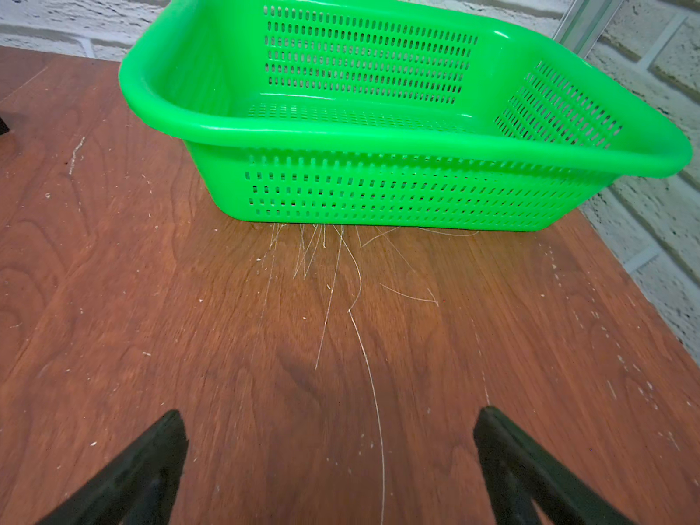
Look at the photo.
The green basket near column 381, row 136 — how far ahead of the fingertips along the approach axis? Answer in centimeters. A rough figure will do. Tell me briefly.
Around 11cm forward.

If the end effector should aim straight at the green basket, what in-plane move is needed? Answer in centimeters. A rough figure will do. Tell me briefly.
Translate 2cm to the right and 7cm up.

